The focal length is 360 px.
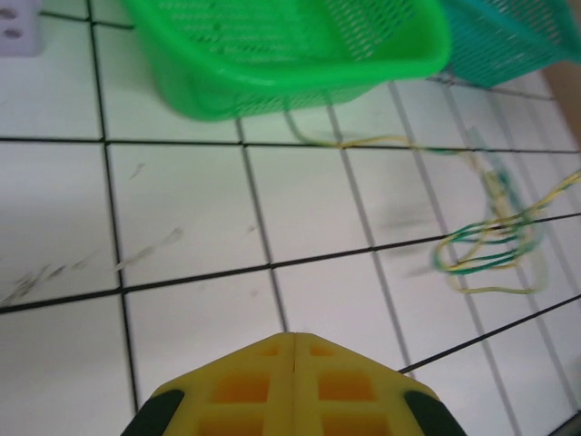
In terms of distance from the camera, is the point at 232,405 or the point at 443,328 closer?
the point at 232,405

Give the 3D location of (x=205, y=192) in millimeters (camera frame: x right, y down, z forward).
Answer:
(-60, -20, 258)

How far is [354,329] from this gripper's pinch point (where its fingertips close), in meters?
0.194

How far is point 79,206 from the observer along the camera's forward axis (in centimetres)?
21.6

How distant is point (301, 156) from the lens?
310 mm

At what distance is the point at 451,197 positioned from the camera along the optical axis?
38.6 centimetres

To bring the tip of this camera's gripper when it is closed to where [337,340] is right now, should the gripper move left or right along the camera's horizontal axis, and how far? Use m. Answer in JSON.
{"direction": "right", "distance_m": 0.034}

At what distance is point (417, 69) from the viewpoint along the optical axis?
0.261m

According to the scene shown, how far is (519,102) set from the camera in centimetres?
54.4

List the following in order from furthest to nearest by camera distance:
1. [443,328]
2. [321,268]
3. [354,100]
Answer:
1. [354,100]
2. [443,328]
3. [321,268]

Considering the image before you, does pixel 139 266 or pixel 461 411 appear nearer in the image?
pixel 139 266

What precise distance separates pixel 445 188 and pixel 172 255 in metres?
0.295

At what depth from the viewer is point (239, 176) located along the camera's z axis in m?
0.275

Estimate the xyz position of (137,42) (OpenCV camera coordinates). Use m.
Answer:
(-0.116, -0.137, 0.274)

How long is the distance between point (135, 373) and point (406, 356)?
20.3 centimetres

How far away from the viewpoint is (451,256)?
354 mm

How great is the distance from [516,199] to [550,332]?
0.522ft

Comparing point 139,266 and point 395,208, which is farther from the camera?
point 395,208

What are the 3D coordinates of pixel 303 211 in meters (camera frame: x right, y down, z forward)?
(0.012, -0.007, 0.291)

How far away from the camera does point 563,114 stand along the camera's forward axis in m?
0.604

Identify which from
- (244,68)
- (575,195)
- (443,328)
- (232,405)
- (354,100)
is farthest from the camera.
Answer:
(575,195)

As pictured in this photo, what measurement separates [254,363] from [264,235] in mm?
194

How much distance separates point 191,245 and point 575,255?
19.43 inches

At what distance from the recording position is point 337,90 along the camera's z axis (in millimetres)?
286

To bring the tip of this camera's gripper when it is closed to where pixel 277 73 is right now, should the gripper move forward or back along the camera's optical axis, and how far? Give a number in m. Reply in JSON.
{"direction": "forward", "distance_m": 0.100}

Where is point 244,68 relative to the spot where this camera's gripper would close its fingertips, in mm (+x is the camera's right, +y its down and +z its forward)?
(-24, -112, 91)

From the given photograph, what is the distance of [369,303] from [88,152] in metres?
0.231
